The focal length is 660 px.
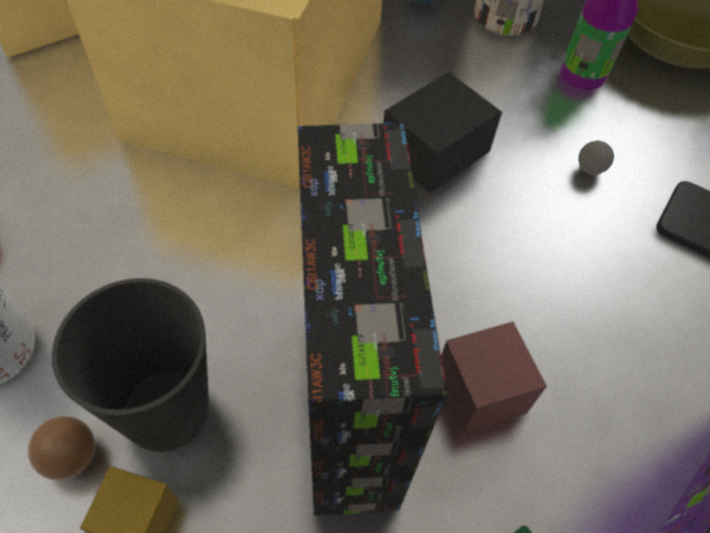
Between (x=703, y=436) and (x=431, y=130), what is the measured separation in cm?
32.0

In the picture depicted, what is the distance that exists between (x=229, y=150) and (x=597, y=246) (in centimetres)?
33.6

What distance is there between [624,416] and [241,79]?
38.9 centimetres

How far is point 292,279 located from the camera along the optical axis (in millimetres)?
556

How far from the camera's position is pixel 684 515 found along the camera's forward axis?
434 mm

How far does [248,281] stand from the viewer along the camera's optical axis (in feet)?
1.815

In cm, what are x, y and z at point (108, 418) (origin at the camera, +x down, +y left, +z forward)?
(8.8, 14.3, 38.1)

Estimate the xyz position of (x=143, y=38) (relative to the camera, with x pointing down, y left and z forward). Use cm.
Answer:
(-17.8, 16.6, 51.4)

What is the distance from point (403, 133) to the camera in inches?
14.32

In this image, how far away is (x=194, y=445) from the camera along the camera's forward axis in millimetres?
476

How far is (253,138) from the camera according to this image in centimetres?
57.1

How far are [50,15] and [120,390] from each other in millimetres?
429

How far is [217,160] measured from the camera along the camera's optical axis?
0.612 metres

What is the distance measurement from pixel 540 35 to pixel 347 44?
0.250 metres

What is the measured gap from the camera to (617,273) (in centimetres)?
57.3

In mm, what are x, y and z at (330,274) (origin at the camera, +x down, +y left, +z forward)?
(4, 12, 313)

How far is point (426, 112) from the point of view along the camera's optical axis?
59.4 centimetres
